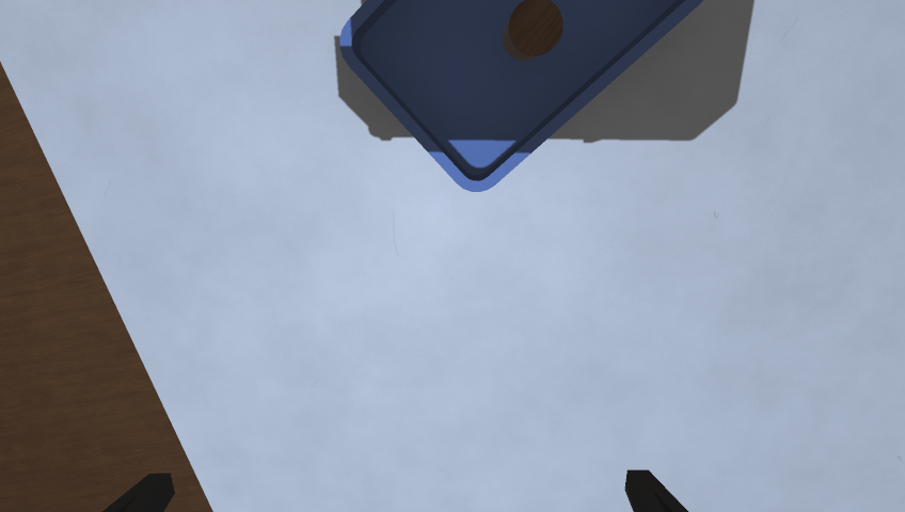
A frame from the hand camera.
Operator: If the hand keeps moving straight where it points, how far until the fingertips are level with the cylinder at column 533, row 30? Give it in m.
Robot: About 0.151 m.
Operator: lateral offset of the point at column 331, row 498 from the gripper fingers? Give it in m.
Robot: Maybe 0.075 m left.
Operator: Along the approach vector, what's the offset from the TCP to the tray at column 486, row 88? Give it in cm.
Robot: Close to 19.8 cm.
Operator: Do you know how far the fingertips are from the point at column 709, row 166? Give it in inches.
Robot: It measures 9.8 in.
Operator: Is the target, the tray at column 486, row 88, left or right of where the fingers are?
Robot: Right!
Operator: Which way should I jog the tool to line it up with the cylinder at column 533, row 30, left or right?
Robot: right
